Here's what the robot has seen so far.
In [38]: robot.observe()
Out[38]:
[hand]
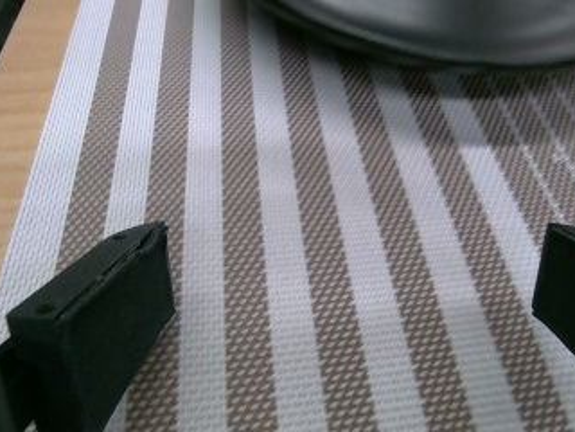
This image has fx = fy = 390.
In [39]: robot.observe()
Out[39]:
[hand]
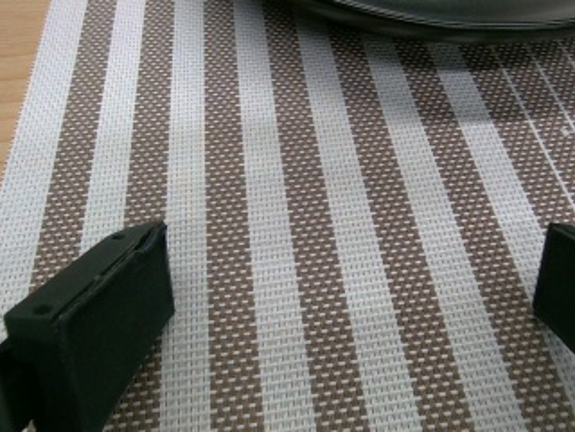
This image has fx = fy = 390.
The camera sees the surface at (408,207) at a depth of 10.7cm.
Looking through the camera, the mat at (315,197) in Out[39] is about 11.1cm away.
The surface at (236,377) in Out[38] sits 9.5cm from the camera.
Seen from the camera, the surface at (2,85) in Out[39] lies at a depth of 13.9cm.
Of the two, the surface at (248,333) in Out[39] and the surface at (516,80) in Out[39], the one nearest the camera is the surface at (248,333) in Out[39].
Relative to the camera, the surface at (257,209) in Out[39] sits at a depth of 11.0cm.
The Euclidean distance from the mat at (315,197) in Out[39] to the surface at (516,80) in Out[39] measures 8.2cm.
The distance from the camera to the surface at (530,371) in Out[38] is 9.2cm.
